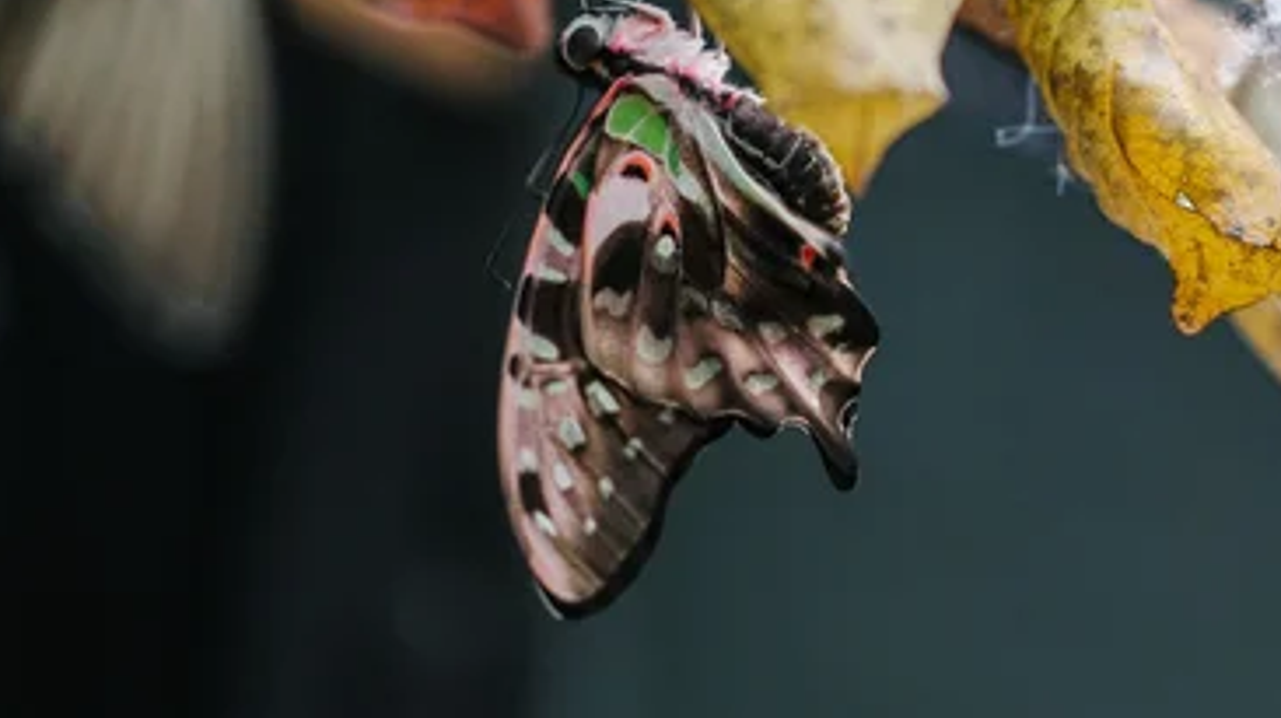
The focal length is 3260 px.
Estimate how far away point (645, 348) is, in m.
0.21
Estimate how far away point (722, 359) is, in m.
0.21
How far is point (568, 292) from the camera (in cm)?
21.2
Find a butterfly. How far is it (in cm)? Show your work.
Position in the image: (666, 306)
Endpoints: (596, 607), (722, 54)
Apparent size = sqrt((722 - 596)^2 + (607 - 54)^2) = 567 px
True size ≈ 3.6 cm
Distance from the camera = focal length * true size / apparent size = 3260 * 3.6 / 567 = 20.7 cm
